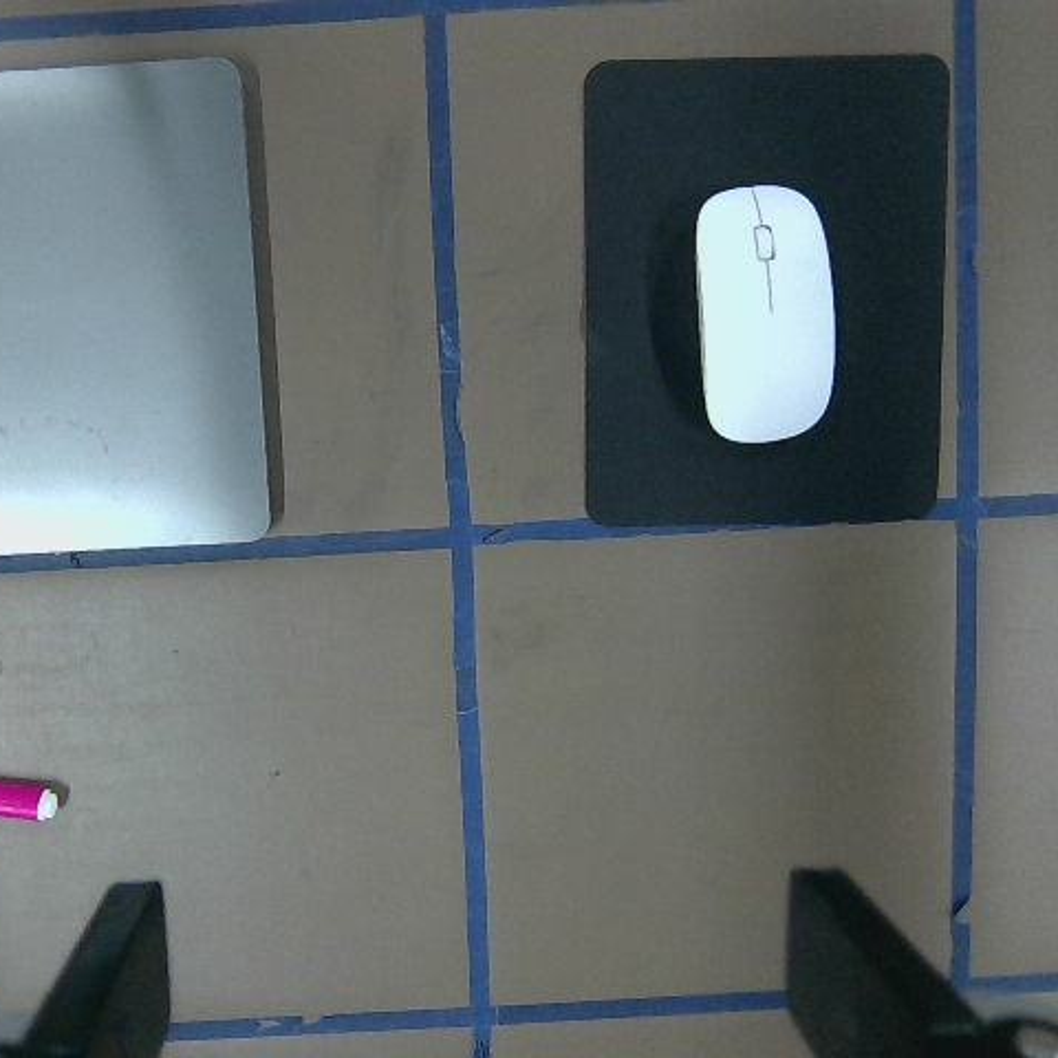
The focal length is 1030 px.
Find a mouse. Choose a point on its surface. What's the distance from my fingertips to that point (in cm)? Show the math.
Where the fingertips would meet: at (470, 898), depth ≈ 16.0 cm
Mouse: at (759, 236), depth ≈ 44.2 cm
Forward = object depth − fingertip depth = 44.2 − 16.0 = 28.2 cm
Right of the fingertips ≈ 14.5 cm
Down from the fingertips ≈ -18.4 cm
Distance = √(forward² + right² + down²) = √(28.2² + 14.5² + (-18.4)²) = 36.7 cm
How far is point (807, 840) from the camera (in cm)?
49.7
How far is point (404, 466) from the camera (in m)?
0.476
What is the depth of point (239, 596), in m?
0.483
